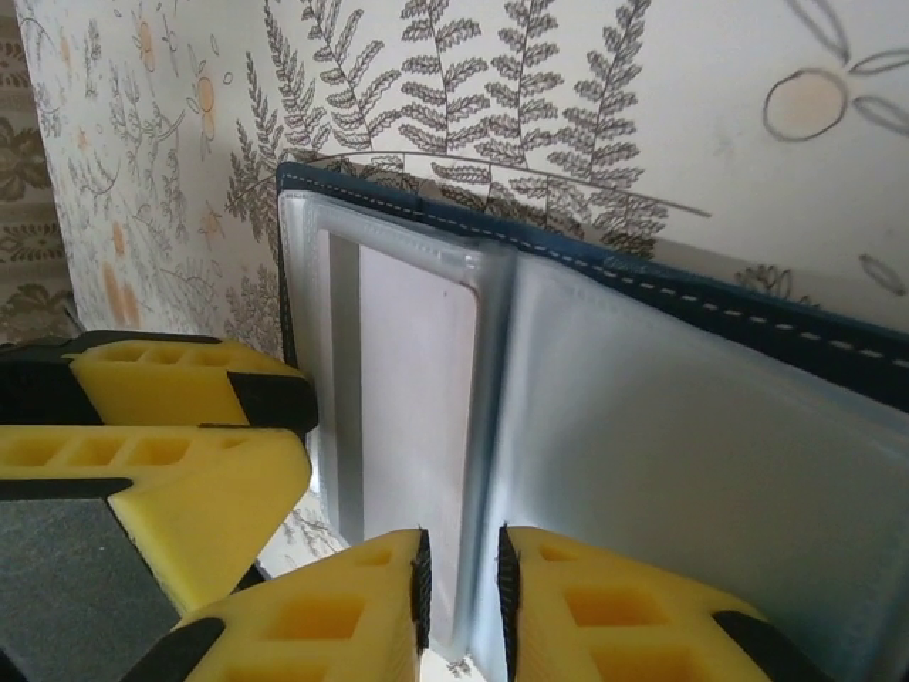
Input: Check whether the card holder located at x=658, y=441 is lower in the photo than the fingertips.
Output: no
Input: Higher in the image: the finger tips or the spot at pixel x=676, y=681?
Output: the finger tips
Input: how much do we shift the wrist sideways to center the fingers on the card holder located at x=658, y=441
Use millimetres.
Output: right 27 millimetres
